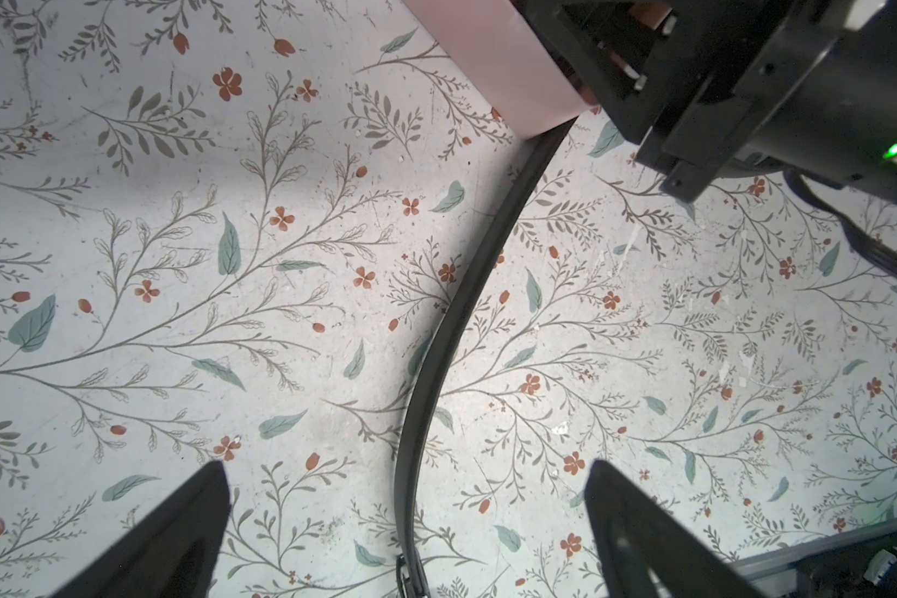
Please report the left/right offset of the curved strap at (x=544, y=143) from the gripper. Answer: 94 mm to the right
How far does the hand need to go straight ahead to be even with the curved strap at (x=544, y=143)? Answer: 195 mm
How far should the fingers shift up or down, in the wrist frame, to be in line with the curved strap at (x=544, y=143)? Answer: 49 mm up
